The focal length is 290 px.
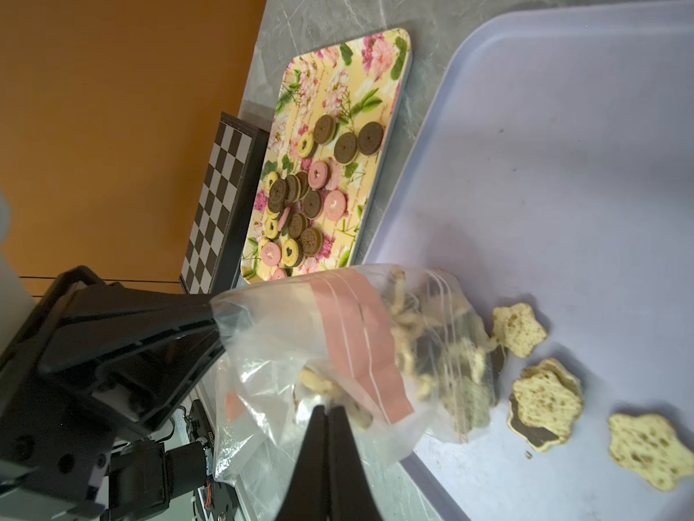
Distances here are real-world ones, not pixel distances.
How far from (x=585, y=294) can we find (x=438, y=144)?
0.460 feet

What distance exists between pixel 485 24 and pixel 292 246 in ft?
0.82

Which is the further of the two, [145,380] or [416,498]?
[416,498]

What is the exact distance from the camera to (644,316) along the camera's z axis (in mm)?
159

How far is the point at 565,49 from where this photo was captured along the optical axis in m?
0.19

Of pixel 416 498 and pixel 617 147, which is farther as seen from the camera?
pixel 416 498

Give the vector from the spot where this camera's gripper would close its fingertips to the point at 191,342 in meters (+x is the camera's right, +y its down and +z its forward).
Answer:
(-0.077, -0.009, 0.053)

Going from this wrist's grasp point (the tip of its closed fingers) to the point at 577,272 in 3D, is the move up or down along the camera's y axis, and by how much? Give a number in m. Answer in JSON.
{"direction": "up", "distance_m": 0.043}

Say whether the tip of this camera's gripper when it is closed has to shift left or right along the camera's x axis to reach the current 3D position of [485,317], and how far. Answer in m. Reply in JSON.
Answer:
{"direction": "right", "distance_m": 0.100}

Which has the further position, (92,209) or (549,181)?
(92,209)

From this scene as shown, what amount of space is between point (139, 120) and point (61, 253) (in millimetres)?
264

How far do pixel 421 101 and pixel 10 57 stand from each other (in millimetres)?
565

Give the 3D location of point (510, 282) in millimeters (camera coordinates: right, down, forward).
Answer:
(107, 14, 201)

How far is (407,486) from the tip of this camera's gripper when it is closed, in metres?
0.20

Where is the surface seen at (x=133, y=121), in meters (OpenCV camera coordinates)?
(-0.379, -0.228, 0.486)

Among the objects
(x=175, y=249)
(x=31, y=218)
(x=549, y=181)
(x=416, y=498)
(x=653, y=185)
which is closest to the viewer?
(x=653, y=185)

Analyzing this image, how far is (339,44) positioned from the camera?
0.32 metres

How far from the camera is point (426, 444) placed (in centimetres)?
23.2

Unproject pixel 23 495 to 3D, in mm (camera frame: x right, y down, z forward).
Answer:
(-117, 79, 99)

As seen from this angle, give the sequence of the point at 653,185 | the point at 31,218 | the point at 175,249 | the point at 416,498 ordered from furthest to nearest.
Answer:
the point at 175,249, the point at 31,218, the point at 416,498, the point at 653,185

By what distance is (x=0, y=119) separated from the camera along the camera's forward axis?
0.39 metres

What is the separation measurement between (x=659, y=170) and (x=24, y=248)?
2.509 ft

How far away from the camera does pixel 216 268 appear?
1.470 ft

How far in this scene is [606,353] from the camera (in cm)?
16.8

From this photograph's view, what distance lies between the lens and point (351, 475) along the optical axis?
0.07 m

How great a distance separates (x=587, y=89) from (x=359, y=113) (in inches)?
7.40

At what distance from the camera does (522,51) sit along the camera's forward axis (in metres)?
0.21
